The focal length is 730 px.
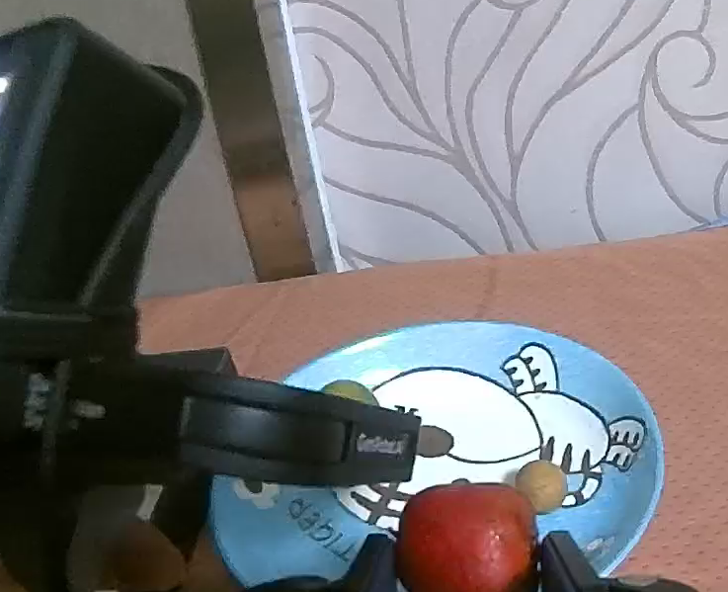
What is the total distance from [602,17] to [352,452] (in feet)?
1.610

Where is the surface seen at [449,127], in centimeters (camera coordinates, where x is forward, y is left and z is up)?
(60.3, -6.9, 14.2)

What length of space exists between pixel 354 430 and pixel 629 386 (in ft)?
0.691

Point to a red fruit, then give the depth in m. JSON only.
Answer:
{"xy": [469, 562], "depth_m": 0.129}

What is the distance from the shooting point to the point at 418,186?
634 mm

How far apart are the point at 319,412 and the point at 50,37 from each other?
0.299 ft

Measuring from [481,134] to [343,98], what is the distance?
11.9 centimetres

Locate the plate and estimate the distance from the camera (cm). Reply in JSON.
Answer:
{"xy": [624, 476], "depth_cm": 30.2}

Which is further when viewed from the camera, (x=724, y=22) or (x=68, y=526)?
(x=724, y=22)

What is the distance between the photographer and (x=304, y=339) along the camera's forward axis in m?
0.485

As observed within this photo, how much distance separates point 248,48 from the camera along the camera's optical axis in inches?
20.57

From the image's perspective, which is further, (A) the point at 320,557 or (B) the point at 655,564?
(A) the point at 320,557

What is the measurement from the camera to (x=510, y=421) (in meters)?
0.368

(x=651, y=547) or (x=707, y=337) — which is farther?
(x=707, y=337)

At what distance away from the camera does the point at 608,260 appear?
0.501 m

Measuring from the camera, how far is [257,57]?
1.723 ft

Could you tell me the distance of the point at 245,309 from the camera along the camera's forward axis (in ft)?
1.764

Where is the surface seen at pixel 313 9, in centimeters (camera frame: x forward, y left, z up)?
(56.5, 4.5, 23.2)

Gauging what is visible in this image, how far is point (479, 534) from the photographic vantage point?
131mm
